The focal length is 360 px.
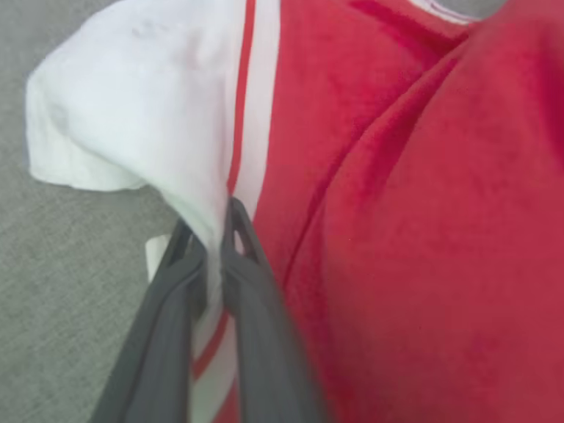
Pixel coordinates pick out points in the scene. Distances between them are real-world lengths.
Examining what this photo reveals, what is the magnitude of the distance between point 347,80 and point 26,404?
0.534 ft

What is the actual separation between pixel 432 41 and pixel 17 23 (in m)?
0.187

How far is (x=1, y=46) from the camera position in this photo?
144 mm

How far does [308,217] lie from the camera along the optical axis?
0.421 feet

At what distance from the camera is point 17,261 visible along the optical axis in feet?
0.402

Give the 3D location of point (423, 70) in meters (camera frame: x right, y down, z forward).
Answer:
(0.055, -0.056, 0.145)

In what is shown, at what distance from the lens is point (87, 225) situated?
129 mm

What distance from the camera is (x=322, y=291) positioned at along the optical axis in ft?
0.389

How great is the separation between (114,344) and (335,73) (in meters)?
0.128

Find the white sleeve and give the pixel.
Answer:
[131, 76]

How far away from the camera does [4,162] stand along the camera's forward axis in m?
0.130

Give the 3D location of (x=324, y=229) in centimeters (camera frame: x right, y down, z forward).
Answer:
(1.3, 0.6, 11.9)

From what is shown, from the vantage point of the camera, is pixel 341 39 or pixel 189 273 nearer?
pixel 189 273

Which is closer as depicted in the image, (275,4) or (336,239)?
(336,239)

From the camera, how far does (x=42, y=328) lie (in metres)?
0.119

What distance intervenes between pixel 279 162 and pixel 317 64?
0.043 m

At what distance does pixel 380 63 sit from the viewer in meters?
0.143

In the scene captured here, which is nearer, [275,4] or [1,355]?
[1,355]
